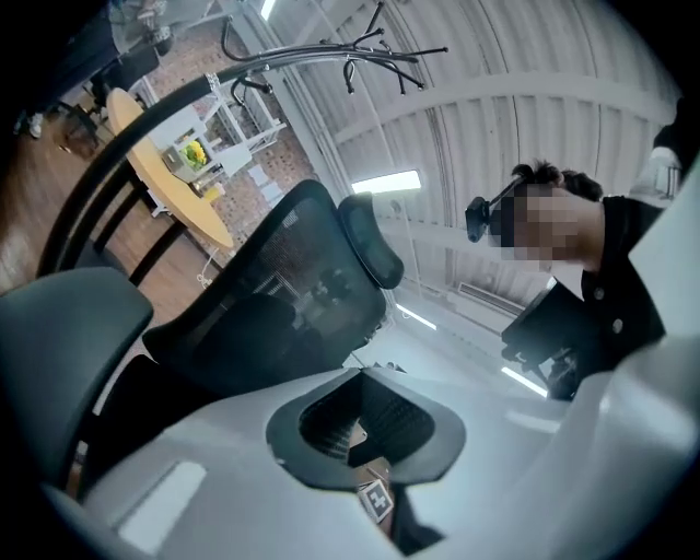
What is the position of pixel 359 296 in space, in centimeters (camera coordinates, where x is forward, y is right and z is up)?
(52.1, 1.3, -4.1)

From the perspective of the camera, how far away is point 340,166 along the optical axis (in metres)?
2.268

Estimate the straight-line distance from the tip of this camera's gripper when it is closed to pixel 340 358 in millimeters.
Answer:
420

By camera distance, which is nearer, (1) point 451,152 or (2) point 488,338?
(1) point 451,152

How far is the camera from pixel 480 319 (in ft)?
7.704

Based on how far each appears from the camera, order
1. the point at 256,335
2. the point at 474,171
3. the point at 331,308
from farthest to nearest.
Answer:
the point at 474,171 > the point at 331,308 > the point at 256,335

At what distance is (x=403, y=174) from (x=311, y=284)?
167.2 cm

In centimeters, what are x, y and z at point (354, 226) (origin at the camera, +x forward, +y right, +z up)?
(45.4, -0.1, 16.2)

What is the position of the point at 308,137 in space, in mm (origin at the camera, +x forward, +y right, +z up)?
(2123, -756, 2400)

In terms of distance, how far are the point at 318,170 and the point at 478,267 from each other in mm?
2960

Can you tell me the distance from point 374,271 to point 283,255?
0.299 meters

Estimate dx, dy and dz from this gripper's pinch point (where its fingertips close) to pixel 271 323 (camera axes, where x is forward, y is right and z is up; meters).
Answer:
(0.218, -0.187, -0.031)

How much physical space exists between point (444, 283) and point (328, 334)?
118.04 inches

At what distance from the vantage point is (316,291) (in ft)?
1.338

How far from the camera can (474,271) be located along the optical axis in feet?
7.253

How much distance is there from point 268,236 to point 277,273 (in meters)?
0.079

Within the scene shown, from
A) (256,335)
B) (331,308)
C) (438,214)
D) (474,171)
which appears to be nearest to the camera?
(256,335)

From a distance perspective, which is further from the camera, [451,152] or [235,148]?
[451,152]

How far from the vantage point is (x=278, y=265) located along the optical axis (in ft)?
1.077

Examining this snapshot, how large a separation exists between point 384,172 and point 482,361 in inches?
164.88

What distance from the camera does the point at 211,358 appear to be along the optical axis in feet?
0.803

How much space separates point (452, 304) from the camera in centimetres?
277.4

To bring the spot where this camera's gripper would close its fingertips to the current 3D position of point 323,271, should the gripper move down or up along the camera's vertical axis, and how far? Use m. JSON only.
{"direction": "up", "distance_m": 0.085}

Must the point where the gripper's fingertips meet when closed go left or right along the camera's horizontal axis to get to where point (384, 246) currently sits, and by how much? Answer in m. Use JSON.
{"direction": "right", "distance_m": 0.094}

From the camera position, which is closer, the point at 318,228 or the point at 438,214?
the point at 318,228

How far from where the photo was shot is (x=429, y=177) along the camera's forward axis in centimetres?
179.4

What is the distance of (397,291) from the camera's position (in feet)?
12.980
